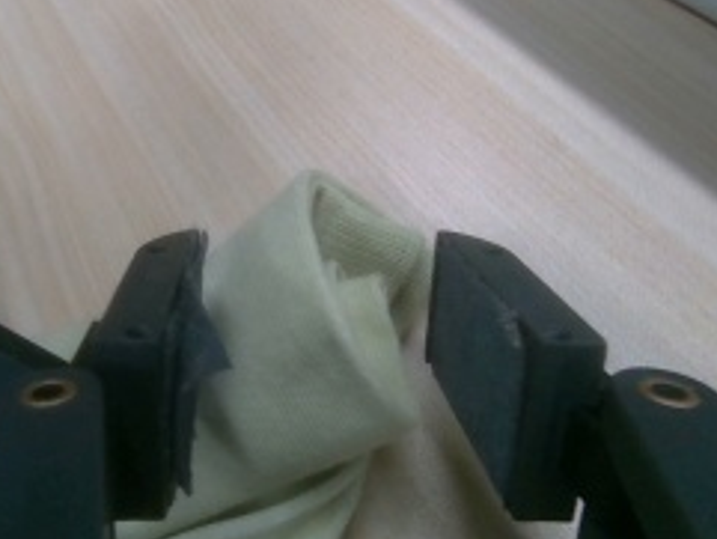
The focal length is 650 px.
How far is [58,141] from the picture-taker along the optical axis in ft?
0.600

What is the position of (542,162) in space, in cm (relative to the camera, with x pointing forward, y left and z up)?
(15.0, -4.0, 2.4)

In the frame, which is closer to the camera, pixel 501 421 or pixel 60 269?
pixel 501 421

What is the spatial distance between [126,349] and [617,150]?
12.0 cm

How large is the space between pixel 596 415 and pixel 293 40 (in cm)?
14.4

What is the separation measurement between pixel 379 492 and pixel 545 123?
0.293 feet

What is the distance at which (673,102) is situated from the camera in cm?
15.1

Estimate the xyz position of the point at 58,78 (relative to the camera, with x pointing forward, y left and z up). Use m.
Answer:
(0.196, 0.097, 0.062)

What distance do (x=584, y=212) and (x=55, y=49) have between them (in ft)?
0.563

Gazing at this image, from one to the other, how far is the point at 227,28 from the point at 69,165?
0.207ft

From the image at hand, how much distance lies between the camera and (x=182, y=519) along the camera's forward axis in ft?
0.300

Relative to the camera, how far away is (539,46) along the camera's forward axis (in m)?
0.164

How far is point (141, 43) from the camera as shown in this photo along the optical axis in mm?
195

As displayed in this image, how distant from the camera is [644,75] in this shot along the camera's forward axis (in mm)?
155

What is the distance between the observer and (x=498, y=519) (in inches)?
4.76

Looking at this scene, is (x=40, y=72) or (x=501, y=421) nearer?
(x=501, y=421)

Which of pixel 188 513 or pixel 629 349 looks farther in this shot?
pixel 629 349

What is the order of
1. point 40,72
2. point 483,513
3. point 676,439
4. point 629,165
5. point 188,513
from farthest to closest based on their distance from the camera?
point 40,72 > point 629,165 > point 483,513 > point 188,513 > point 676,439

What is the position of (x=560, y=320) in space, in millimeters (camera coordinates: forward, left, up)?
(74, -21, -5)

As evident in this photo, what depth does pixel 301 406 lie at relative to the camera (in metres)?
0.084

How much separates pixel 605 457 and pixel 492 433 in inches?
0.52

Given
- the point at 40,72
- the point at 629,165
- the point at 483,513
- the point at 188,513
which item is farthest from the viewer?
the point at 40,72

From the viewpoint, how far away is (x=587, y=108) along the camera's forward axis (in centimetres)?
15.4
